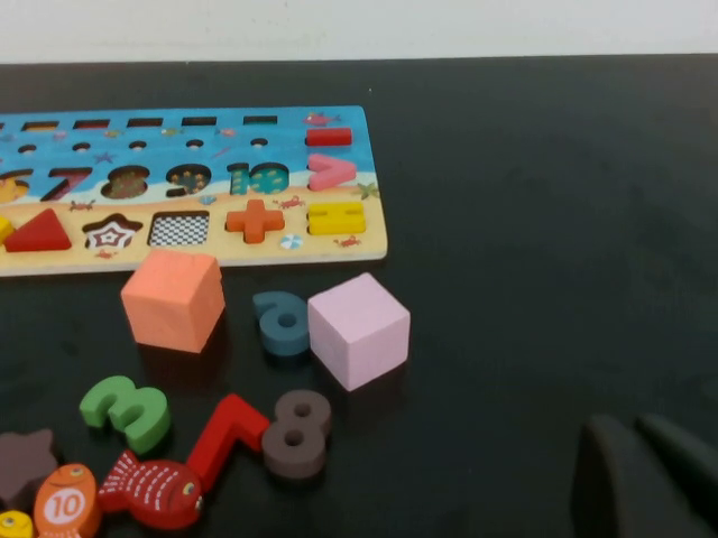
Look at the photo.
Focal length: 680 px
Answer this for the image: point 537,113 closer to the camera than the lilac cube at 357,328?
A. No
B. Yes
A.
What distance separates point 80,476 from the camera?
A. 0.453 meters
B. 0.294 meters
B.
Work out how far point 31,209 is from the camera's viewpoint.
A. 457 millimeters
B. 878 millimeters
A.
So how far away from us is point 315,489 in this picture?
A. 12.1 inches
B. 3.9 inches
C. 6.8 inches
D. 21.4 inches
A.
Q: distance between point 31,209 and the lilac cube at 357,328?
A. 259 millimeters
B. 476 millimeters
A.
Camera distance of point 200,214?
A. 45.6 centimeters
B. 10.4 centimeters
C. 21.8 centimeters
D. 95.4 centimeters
A.
